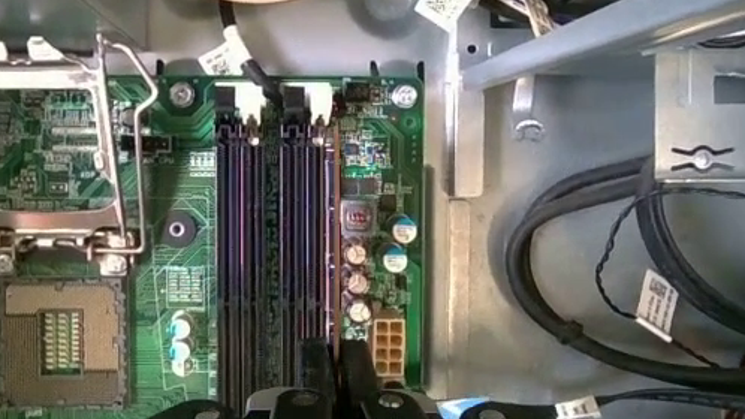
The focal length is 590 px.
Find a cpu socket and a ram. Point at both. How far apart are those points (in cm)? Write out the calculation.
Cpu socket: pixel (62, 338), depth ≈ 19.0 cm
Ram: pixel (334, 259), depth ≈ 18.5 cm
Offset across the image ≈ 9.2 cm
Depth offset = 19.0 − 18.5 = 0.5 cm
Straight-line distance = √(offset across the image² + depth offset²) = √(9.2² + 0.5²) = 9.2 cm
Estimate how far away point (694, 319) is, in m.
0.207
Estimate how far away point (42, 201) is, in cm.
18.9
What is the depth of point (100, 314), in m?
0.190
